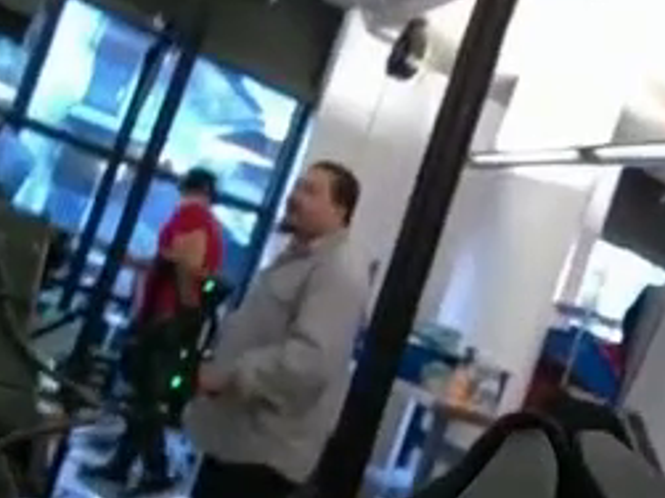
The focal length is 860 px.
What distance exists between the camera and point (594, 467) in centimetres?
8.7

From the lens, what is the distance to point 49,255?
2.232 feet

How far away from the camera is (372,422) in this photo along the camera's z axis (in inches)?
34.55

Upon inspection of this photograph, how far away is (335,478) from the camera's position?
0.872m

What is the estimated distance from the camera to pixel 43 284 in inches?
26.11

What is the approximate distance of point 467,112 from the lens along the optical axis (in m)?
0.871

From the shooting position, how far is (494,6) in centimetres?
87.1

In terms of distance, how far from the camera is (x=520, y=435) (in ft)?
0.323

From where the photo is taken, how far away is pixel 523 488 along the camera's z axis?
8.3 cm
